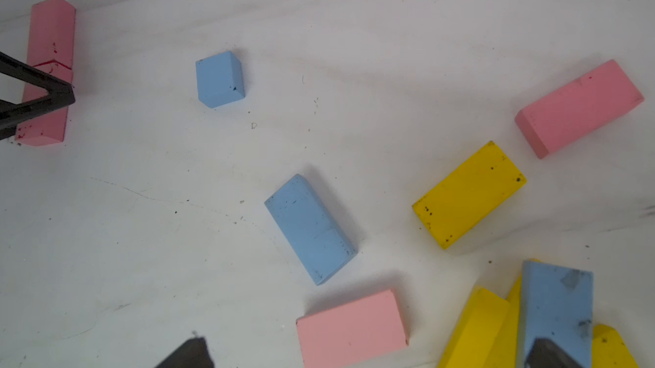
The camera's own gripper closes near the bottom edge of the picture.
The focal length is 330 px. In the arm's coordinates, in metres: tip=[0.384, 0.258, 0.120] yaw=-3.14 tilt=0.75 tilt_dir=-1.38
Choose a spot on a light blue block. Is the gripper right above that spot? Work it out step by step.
Light blue block: pixel (221, 87)
Where the gripper would land: (394, 320)
Gap right in the picture ≈ -0.123 m
Gap up in the picture ≈ 0.142 m
Picture right, in the arm's axes = (cos(yaw), sin(yaw)) = (cos(-3.14), sin(-3.14)) = (-1.000, -0.002)
Picture up, in the arm's axes = (-sin(yaw), cos(yaw)) = (0.002, -1.000)
Move = gap right · picture right + gap up · picture up = -0.123 · (-1.000, -0.002) + 0.142 · (0.002, -1.000) = (0.123, -0.142) m
Goal = tip + move = (0.384, 0.258) + (0.123, -0.142) = (0.507, 0.116) m
Length of the move = √(0.123² + (-0.142)²) = 0.188 m
Lined up (within 0.02 m)? 0.188 ≥ 0.02, so no
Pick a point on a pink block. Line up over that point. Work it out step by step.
Pink block: pixel (603, 93)
Where the gripper would land: (394, 320)
Gap right in the picture ≈ 0.122 m
Gap up in the picture ≈ 0.118 m
Picture right, in the arm's axes = (cos(yaw), sin(yaw)) = (cos(-3.14), sin(-3.14)) = (-1.000, -0.002)
Picture up, in the arm's axes = (-sin(yaw), cos(yaw)) = (0.002, -1.000)
Move = gap right · picture right + gap up · picture up = 0.122 · (-1.000, -0.002) + 0.118 · (0.002, -1.000) = (-0.122, -0.118) m
Goal = tip + move = (0.384, 0.258) + (-0.122, -0.118) = (0.262, 0.140) m
Length of the move = √((-0.122)² + (-0.118)²) = 0.170 m
Lined up already (within 0.02 m)? 0.170 ≥ 0.02, so no
